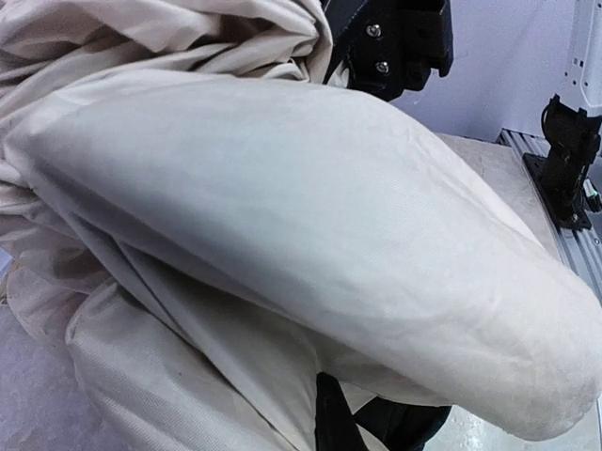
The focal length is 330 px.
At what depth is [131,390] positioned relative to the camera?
0.221 ft

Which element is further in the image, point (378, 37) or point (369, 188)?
point (378, 37)

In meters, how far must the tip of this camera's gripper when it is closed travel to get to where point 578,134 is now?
0.471

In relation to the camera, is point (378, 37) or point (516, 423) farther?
point (378, 37)

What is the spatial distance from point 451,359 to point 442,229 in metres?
0.028

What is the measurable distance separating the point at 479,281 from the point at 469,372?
0.79 inches

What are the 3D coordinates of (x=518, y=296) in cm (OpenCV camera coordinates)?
(4.9, 1.6, 6.3)

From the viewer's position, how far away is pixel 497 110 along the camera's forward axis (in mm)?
581

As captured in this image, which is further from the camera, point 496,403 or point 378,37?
point 378,37

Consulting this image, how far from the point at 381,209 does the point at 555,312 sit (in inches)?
2.07

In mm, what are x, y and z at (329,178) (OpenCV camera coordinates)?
(5, -9, 65)

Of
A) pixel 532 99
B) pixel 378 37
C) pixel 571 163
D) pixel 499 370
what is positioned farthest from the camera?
pixel 532 99

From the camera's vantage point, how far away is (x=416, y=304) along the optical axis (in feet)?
0.197

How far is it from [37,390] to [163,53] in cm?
32.4

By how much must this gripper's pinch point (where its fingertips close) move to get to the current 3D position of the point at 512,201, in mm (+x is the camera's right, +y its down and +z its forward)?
(300, -86, 316)

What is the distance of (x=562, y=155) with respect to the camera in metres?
0.372

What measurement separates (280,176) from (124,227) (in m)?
0.040

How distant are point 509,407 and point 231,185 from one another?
8.3 cm

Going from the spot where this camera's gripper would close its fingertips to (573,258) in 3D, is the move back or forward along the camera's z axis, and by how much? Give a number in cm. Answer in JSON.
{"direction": "forward", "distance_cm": 22.5}

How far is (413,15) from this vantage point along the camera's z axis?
0.421 feet

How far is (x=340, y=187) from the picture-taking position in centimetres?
6.5

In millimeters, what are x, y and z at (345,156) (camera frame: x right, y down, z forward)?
(9, -15, 68)

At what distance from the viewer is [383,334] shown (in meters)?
0.061

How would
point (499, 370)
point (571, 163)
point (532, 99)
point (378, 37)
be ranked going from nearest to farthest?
1. point (499, 370)
2. point (378, 37)
3. point (571, 163)
4. point (532, 99)

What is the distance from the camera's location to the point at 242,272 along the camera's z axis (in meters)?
0.065

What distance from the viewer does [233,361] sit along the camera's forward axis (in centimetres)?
7.4

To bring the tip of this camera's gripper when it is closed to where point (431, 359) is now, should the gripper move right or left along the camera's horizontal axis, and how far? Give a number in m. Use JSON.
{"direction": "right", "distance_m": 0.025}
